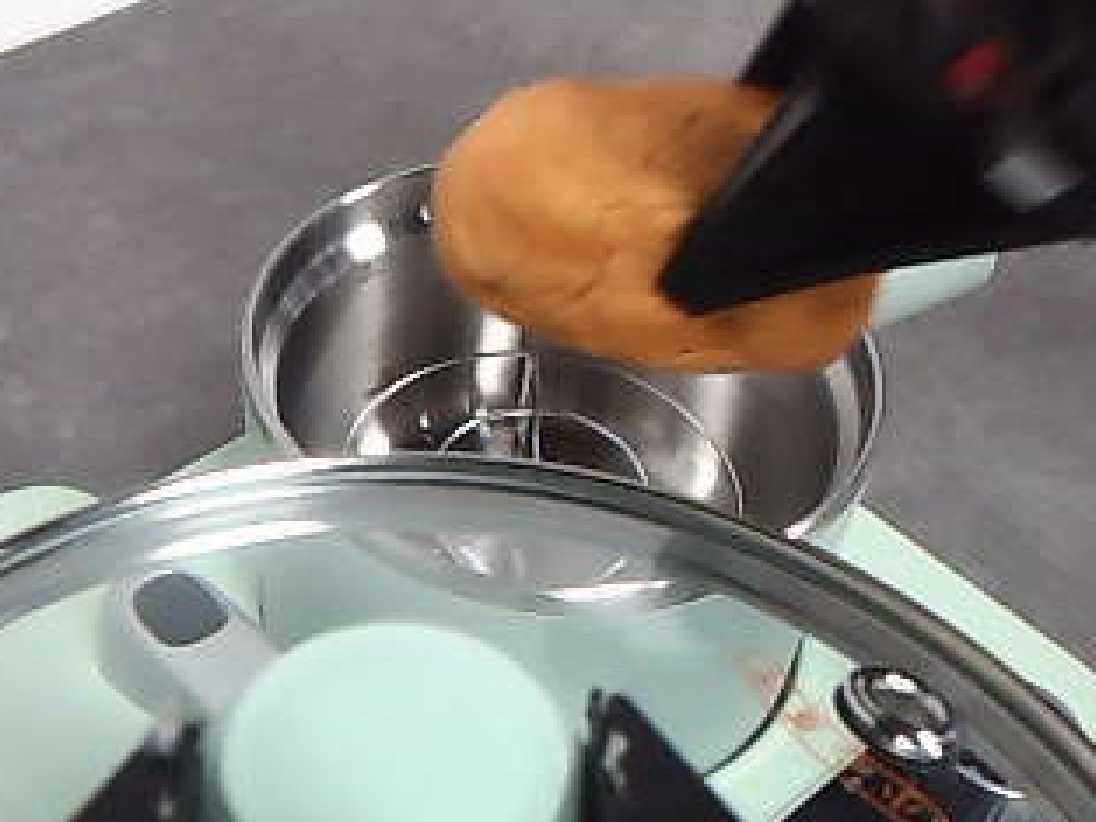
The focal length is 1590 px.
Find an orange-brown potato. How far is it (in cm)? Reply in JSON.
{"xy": [565, 197], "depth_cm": 33.6}
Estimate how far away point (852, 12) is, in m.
0.293
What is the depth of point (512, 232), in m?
0.346
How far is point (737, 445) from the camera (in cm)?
42.5
